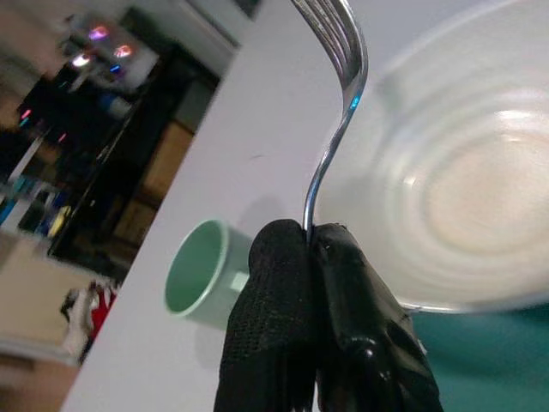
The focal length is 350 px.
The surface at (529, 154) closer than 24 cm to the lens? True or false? True
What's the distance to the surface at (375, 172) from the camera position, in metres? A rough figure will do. 0.21
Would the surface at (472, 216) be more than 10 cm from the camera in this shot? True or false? True
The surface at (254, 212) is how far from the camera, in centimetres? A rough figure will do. 40
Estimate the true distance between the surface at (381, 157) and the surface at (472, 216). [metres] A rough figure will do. 0.06
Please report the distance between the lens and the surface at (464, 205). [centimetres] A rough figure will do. 19
